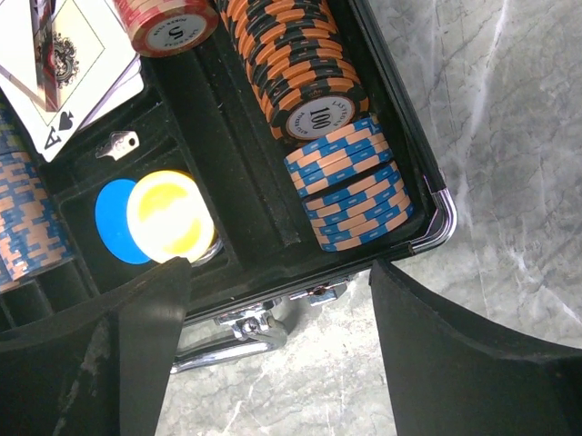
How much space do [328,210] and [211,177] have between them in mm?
72

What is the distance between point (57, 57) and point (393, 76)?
17.0 centimetres

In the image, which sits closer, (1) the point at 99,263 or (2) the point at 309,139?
(2) the point at 309,139

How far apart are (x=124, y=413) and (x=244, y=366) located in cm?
14.5

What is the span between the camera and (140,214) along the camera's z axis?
8.09 inches

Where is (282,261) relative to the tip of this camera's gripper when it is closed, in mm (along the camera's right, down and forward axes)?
(1, 1, 23)

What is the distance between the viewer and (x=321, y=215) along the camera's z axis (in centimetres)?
14.5

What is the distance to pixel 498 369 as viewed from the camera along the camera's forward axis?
0.181 ft

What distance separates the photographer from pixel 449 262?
0.577 ft

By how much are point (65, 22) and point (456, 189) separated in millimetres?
202

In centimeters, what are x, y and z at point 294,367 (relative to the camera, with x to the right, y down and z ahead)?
(0.2, 8.3, 22.0)

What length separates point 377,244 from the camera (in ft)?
0.481

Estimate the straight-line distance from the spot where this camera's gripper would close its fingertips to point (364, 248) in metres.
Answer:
0.033

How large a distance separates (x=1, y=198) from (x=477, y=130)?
24.2cm

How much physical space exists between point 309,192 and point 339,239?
0.067 ft

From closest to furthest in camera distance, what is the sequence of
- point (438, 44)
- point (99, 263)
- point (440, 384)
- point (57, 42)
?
point (440, 384), point (438, 44), point (57, 42), point (99, 263)

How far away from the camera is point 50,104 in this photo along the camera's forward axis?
0.678 ft

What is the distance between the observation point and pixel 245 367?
233 mm

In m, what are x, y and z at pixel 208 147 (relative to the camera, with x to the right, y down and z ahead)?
(-0.040, -0.034, 0.190)

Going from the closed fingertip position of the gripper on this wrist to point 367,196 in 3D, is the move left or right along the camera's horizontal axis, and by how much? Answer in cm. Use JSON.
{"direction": "right", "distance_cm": 3.2}

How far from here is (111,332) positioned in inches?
3.42

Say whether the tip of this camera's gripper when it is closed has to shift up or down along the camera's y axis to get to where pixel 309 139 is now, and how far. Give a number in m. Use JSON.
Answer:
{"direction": "up", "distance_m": 0.051}

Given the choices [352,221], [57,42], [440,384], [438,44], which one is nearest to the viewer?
[440,384]

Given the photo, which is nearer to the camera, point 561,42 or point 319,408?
point 561,42

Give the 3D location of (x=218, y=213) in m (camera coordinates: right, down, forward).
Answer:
(-0.034, -0.002, 0.186)

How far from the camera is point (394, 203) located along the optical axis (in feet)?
0.461

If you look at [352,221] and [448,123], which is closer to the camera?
[352,221]
